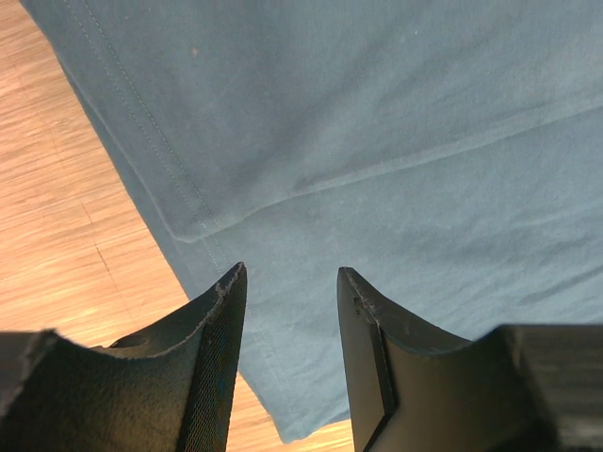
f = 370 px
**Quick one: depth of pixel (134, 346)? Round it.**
Depth: 7 centimetres.

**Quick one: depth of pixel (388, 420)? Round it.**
Depth: 7 centimetres.

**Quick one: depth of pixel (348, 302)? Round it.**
Depth: 11 centimetres.

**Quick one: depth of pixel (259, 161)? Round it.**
Depth: 18 centimetres.

